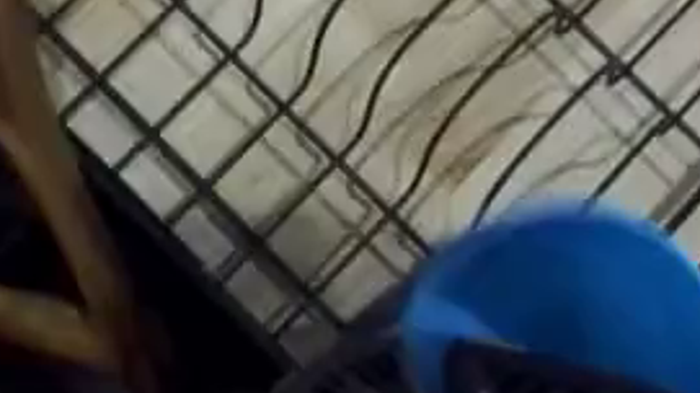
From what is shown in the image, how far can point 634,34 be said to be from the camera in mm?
416

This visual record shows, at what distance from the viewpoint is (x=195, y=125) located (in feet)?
1.174

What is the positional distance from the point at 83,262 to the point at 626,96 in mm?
262

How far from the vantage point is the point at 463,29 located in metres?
0.397

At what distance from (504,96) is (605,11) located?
59 mm

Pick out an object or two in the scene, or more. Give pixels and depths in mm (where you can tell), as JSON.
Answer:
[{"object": "rack", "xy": [430, 34], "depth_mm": 393}, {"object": "dark utensil holder", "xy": [21, 391], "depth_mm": 217}, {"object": "cup", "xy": [564, 314]}]

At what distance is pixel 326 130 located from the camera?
371 mm

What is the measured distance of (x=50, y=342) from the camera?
0.740 ft

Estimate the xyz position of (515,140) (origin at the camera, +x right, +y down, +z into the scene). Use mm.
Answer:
(64, -21, 392)

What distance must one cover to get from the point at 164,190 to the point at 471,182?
0.396ft

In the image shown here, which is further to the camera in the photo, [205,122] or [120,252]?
[205,122]

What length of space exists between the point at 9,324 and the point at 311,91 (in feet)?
0.615

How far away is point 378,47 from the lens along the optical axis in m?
0.385

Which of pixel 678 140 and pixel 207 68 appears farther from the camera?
pixel 678 140

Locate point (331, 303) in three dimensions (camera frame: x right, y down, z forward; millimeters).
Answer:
(-7, 40, 354)

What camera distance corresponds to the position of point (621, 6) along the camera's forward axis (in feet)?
1.372

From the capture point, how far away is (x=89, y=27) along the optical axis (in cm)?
35.6

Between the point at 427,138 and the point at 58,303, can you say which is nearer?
the point at 58,303
